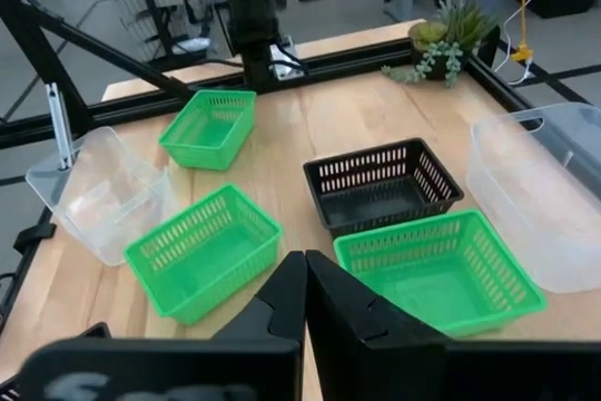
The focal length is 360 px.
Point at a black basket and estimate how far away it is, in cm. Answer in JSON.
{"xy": [383, 185], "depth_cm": 47.5}
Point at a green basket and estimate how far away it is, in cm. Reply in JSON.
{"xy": [207, 251], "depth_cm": 45.3}
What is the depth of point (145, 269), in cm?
40.8
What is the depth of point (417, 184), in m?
0.460
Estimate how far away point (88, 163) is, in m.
0.638
